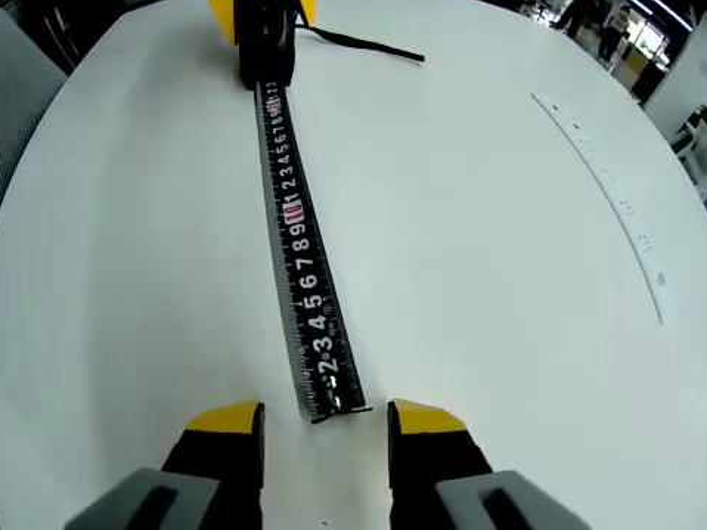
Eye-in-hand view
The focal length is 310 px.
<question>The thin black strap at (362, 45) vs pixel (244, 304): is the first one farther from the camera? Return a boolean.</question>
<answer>true</answer>
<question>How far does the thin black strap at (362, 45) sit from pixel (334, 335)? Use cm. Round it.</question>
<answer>Roughly 29 centimeters in a straight line.</answer>
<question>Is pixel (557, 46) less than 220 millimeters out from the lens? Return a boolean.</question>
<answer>false</answer>
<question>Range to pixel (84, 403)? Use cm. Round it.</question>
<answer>Close to 10 centimeters.</answer>
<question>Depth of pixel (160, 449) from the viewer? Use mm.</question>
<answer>It's 105 millimeters away.</answer>
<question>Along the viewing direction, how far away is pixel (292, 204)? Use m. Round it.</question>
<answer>Estimated at 0.16 meters.</answer>
